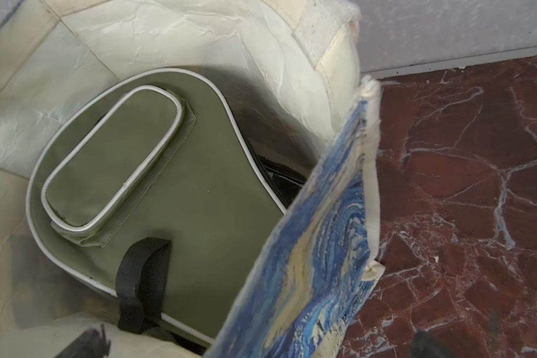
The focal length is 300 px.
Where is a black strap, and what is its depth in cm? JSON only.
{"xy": [141, 287], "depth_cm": 22.3}
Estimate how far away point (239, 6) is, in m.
0.259
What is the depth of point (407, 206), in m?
0.361
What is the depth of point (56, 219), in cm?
25.2
